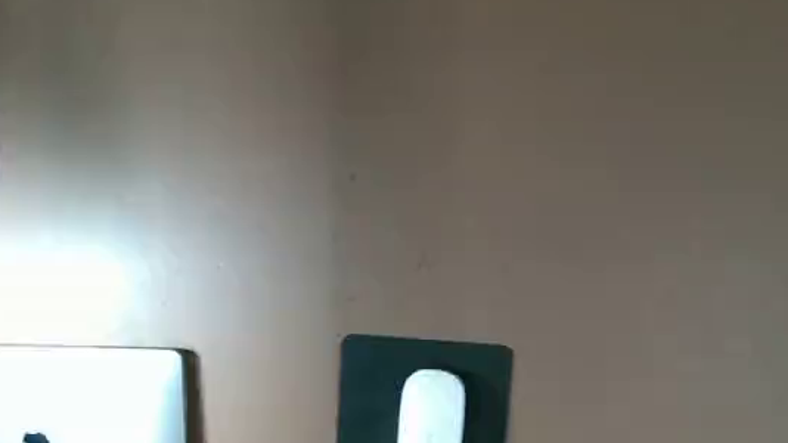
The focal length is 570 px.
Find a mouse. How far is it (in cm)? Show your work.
Pixel: (433, 411)
Edges: (399, 424), (464, 429)
Size in the image = sqrt((464 - 399)^2 + (429 - 424)^2) = 65 px
Real size: about 6.0 cm
Depth = focal length * real size / size in the image = 570 * 6.0 / 65 = 52.6 cm
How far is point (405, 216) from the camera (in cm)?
52.9
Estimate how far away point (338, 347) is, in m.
0.549
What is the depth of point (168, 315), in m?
0.555
